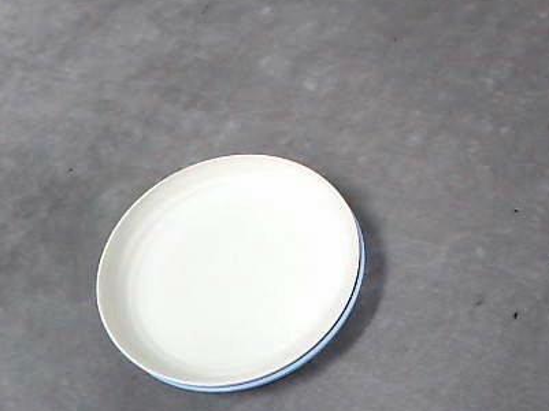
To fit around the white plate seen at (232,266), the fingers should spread 19.8 cm.
